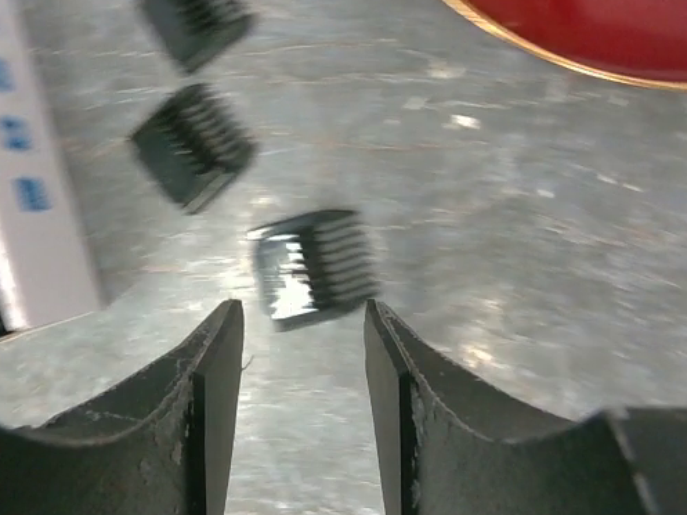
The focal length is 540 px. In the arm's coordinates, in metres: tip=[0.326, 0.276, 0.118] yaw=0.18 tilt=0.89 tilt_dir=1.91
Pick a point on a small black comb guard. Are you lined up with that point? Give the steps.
Small black comb guard: at (311, 256)
Spot straight below the gripper: (350, 284)
Offset right in the picture ≈ -0.018 m
Offset up in the picture ≈ 0.013 m
Picture right, in the arm's axes = (cos(yaw), sin(yaw)) = (cos(0.18), sin(0.18)) = (0.984, 0.179)
Picture up, in the arm's axes = (-sin(yaw), cos(yaw)) = (-0.179, 0.984)
Move = offset right × picture right + offset up × picture up = -0.018 × (0.984, 0.179) + 0.013 × (-0.179, 0.984) = (-0.020, 0.010) m
Goal = tip + move = (0.326, 0.276) + (-0.020, 0.010) = (0.306, 0.286) m
Distance to move = √((-0.020)² + 0.010²) = 0.022 m
Lined up (within 0.02 m)? 0.022 ≥ 0.02, so no
